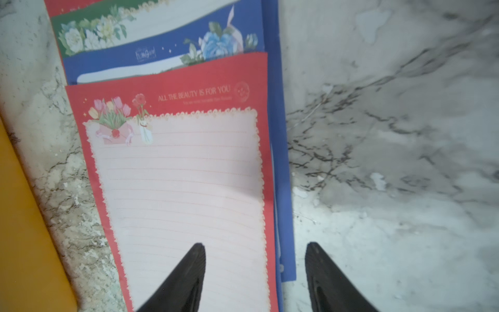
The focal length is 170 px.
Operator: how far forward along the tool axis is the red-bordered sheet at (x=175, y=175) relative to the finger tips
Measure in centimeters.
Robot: The red-bordered sheet at (x=175, y=175) is 5.6 centimeters ahead.
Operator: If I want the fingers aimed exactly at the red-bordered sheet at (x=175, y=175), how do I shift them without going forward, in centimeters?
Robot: 6.2 centimeters to the left and 1.1 centimeters up to line up with the red-bordered sheet at (x=175, y=175).
